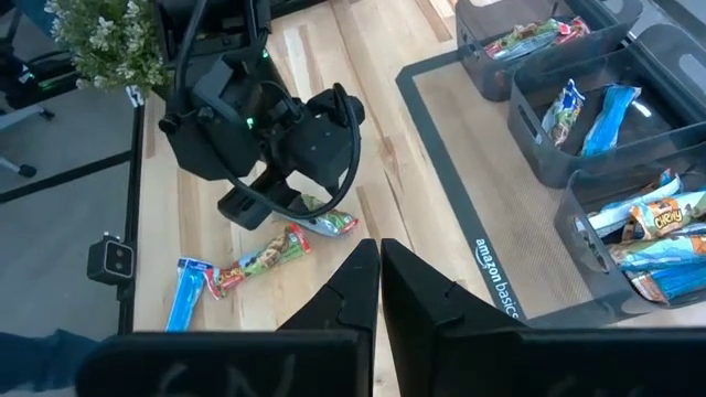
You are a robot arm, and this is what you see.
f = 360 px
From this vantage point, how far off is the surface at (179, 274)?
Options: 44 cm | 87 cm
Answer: 44 cm
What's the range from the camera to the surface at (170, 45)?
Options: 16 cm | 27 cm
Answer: 27 cm
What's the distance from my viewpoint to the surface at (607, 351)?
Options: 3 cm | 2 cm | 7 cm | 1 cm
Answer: 3 cm
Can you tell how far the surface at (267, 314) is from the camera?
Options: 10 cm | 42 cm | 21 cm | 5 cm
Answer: 42 cm
